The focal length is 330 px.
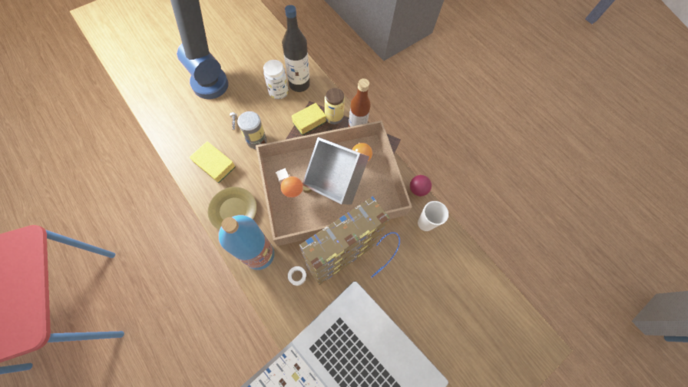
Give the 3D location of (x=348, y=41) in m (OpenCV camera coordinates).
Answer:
(0.033, -1.015, 2.200)

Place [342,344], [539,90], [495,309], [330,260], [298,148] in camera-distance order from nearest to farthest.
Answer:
1. [330,260]
2. [342,344]
3. [495,309]
4. [298,148]
5. [539,90]

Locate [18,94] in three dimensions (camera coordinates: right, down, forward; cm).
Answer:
(-190.6, -58.3, 193.5)

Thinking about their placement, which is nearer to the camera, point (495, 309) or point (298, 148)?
point (495, 309)

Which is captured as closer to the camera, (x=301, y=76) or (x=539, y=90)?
(x=301, y=76)

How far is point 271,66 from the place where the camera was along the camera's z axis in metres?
1.049

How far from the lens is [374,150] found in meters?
1.089

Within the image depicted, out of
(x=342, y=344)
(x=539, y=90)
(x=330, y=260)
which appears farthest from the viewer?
(x=539, y=90)

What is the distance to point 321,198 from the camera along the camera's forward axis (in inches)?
40.14

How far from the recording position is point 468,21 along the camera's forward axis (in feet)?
7.600

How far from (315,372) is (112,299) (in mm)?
1241

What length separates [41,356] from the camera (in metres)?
1.450

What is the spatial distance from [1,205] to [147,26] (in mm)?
1301

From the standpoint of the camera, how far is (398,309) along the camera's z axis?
914 mm

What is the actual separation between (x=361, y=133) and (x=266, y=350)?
1082 mm

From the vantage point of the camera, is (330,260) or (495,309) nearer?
(330,260)

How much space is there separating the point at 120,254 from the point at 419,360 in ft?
4.967

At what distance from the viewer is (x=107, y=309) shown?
1532 millimetres

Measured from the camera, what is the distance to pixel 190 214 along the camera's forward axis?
1715 mm

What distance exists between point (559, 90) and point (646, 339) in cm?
146.6

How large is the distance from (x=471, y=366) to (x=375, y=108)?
1506mm

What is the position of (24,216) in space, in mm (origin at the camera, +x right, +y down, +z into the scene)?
(-1620, 119, 1672)

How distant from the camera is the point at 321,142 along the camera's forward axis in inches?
37.69
